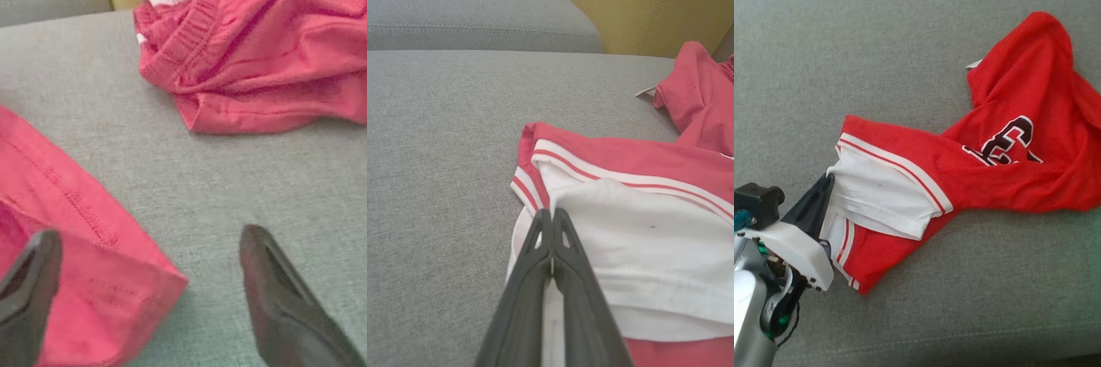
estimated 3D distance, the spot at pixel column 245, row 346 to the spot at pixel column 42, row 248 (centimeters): 9
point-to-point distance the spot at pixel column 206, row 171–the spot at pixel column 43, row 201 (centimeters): 8
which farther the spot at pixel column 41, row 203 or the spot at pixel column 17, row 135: spot at pixel column 17, row 135
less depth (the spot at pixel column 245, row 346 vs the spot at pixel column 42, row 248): spot at pixel column 42, row 248
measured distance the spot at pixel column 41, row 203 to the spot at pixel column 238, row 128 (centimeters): 11
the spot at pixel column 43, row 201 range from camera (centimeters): 19
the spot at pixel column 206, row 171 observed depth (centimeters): 22
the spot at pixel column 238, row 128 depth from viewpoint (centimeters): 24
